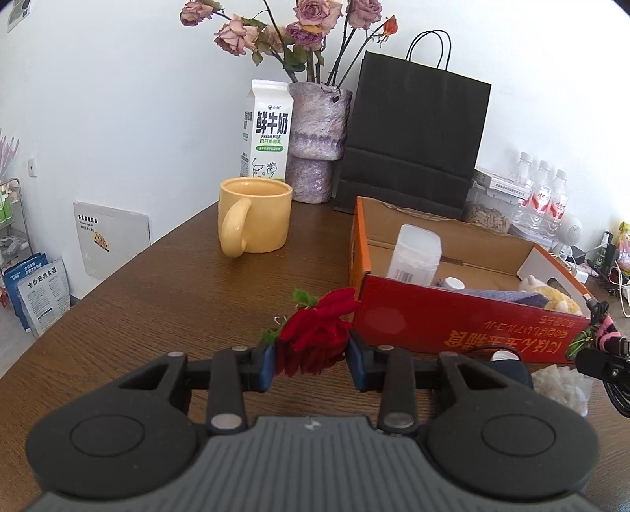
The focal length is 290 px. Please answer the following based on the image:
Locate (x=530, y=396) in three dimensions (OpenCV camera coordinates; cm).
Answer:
(5.8, 3.5, 5.7)

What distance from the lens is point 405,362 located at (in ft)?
0.299

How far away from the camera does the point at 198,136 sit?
2.182ft

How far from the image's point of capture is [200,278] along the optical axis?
11.92 inches

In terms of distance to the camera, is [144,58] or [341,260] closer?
[341,260]

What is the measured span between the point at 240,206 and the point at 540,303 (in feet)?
1.050

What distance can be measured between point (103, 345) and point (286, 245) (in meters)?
0.268

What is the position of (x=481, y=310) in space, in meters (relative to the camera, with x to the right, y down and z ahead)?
(0.140, 0.039, 0.214)

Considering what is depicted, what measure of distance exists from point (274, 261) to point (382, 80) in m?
0.391

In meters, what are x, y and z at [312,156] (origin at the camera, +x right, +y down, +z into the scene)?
(-0.003, -0.201, 0.528)

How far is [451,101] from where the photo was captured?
0.443 m

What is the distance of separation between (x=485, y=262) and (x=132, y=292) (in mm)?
502

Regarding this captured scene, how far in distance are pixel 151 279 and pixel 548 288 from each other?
441 mm

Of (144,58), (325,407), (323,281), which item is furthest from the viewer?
(144,58)

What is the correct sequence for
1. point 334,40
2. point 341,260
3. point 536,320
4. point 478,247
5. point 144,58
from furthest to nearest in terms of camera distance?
1. point 144,58
2. point 334,40
3. point 478,247
4. point 341,260
5. point 536,320

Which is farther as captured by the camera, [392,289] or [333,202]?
[333,202]

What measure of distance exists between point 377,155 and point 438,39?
33.0 cm

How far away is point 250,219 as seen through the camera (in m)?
0.341

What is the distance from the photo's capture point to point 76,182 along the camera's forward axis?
0.798 m

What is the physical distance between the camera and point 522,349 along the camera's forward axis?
0.233 metres

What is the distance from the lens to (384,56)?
1.442 feet

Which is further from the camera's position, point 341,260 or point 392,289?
point 341,260

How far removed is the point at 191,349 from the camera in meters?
0.214
